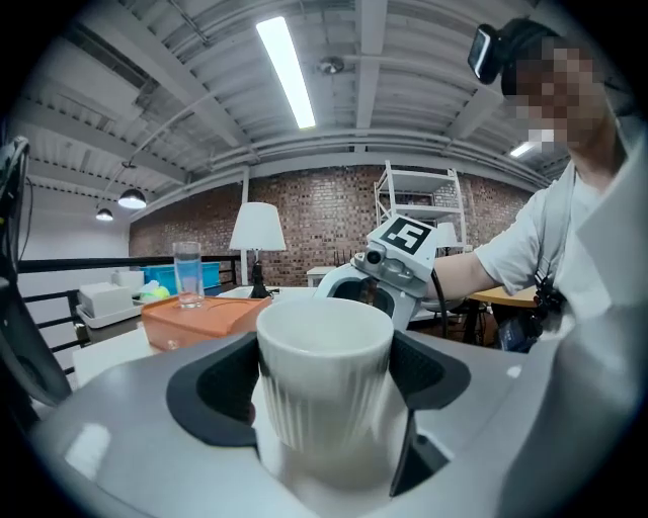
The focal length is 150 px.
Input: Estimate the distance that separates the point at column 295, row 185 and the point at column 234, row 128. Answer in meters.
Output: 1.30
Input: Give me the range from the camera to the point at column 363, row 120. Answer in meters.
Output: 1.56
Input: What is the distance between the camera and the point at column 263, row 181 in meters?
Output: 2.45
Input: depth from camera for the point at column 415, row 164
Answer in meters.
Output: 2.16
